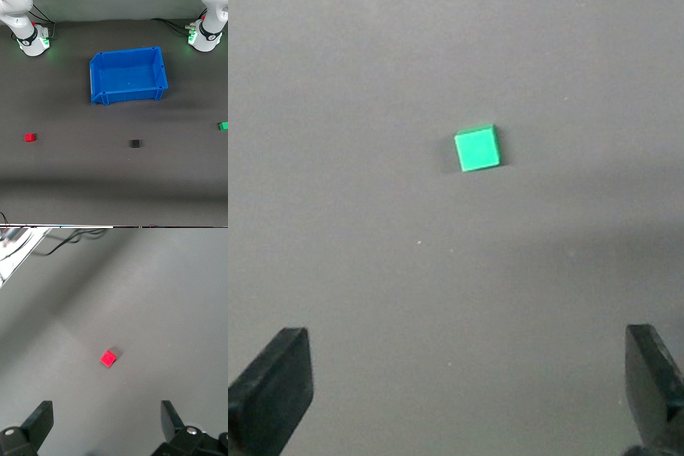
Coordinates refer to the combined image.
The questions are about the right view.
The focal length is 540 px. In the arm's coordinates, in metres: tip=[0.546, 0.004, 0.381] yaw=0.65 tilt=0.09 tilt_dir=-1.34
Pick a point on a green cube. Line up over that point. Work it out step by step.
Green cube: at (479, 148)
Going straight down, the gripper lands at: (508, 153)
Offset right in the picture ≈ -0.026 m
Offset up in the picture ≈ 0.010 m
Picture right, in the arm's axes = (cos(yaw), sin(yaw)) = (cos(0.65), sin(0.65)) = (0.796, 0.605)
Picture up, in the arm's axes = (-sin(yaw), cos(yaw)) = (-0.605, 0.796)
Move = offset right × picture right + offset up × picture up = -0.026 × (0.796, 0.605) + 0.010 × (-0.605, 0.796) = (-0.027, -0.008) m
Goal = tip + move = (0.546, 0.004) + (-0.027, -0.008) = (0.519, -0.004) m
Length of the move = √((-0.027)² + (-0.008)²) = 0.028 m
Lined up already (within 0.02 m)? 0.028 ≥ 0.02, so no
